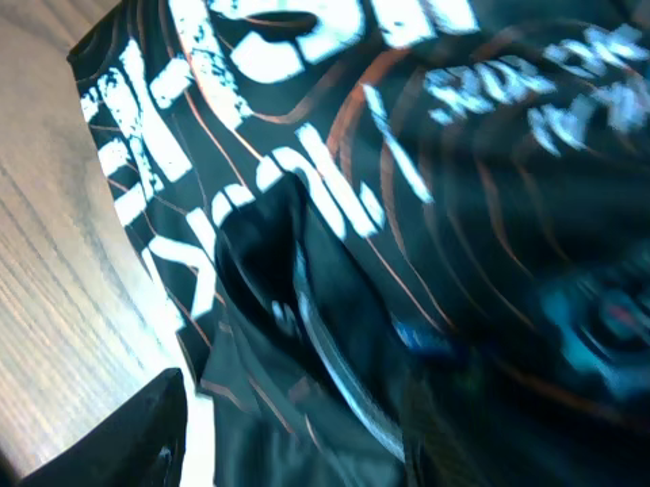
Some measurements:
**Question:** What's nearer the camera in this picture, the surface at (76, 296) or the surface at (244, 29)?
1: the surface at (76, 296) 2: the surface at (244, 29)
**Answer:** 2

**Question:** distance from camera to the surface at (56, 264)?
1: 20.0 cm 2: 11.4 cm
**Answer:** 1

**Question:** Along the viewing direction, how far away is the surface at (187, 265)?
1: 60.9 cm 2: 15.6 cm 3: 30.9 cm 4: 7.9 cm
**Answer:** 2

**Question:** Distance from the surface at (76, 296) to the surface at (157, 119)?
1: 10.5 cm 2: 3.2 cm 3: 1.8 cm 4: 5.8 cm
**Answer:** 1

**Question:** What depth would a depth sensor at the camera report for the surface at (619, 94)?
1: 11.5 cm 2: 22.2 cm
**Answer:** 1

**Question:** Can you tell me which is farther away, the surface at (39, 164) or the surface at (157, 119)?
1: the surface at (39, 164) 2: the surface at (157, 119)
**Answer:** 1

